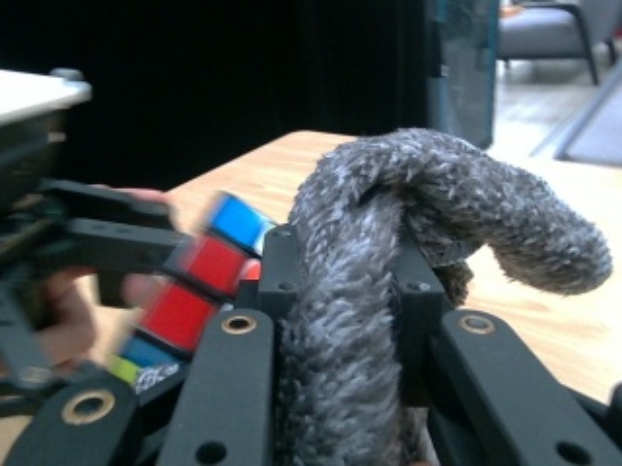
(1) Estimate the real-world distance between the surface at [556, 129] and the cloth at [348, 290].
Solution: About 2.528 m, straight-line.
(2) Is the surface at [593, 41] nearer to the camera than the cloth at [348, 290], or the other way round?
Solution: The cloth at [348, 290], I think.
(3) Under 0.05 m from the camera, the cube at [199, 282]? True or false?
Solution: False.
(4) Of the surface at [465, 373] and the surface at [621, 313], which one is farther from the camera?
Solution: The surface at [621, 313] is further.
